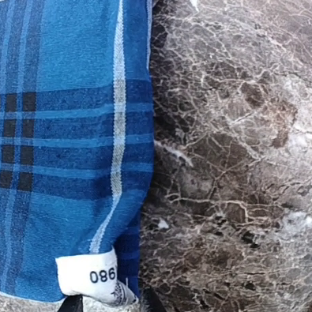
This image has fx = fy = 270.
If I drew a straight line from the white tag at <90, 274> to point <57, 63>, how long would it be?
Approx. 7.1 cm

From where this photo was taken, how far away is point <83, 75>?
Approx. 8.5 cm

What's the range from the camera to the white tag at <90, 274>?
Approx. 7.6 cm

